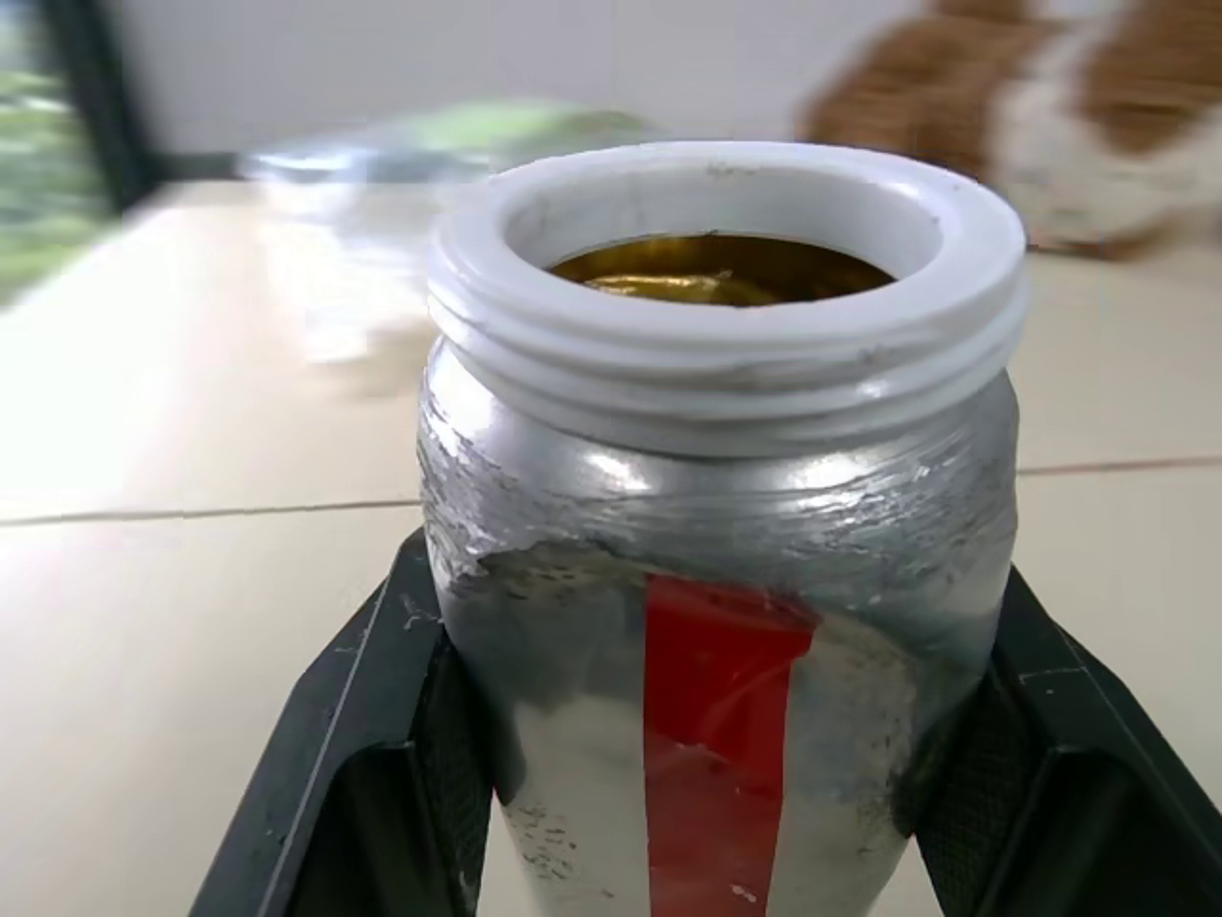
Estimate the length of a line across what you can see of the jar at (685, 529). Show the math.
Real size: about 4.7 cm
Endpoints: (426, 529), (1014, 529)
Size in the image = 1014 - 426 = 588 px
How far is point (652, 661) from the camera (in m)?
0.056
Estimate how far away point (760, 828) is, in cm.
6.4
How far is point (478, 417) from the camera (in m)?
0.056
